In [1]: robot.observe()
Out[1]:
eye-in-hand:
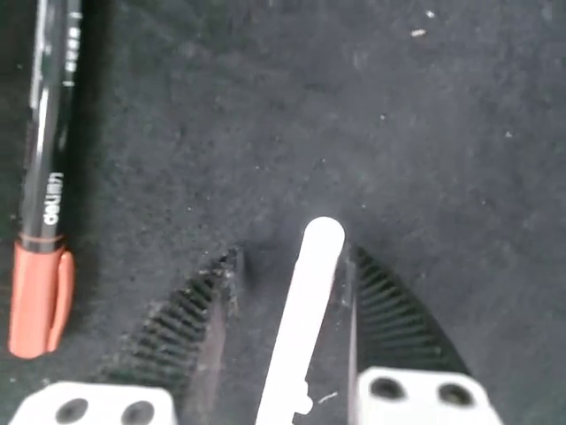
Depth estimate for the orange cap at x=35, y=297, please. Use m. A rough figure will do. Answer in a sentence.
It's 0.12 m away.
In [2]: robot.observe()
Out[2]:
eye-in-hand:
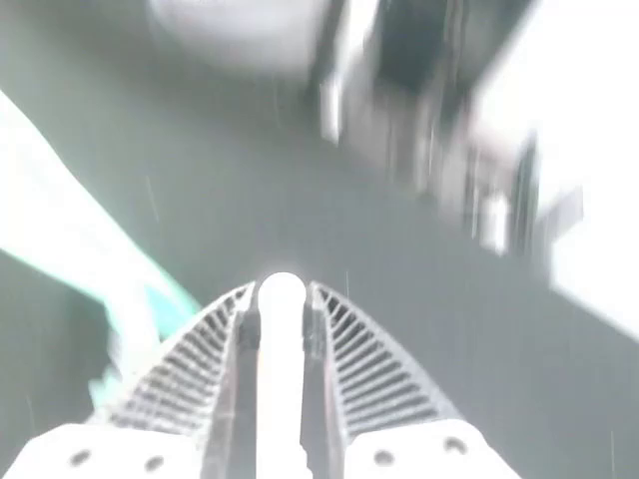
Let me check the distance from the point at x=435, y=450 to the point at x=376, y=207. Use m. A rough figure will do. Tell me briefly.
Straight line: 0.39 m.
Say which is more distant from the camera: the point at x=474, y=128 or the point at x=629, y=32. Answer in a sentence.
That would be the point at x=474, y=128.
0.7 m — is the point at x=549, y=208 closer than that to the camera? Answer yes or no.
no
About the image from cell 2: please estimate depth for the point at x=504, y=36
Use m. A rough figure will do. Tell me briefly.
Depth: 1.22 m.
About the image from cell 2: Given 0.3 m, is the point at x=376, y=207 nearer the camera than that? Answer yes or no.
no
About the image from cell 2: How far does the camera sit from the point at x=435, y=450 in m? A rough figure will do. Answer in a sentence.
The depth is 0.08 m.
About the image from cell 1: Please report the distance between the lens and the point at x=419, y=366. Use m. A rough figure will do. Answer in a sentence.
I'd estimate 0.08 m.
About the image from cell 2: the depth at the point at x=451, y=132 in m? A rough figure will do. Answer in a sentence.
I'd say 1.44 m.
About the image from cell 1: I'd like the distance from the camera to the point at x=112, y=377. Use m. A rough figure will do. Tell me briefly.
Looks like 0.08 m.
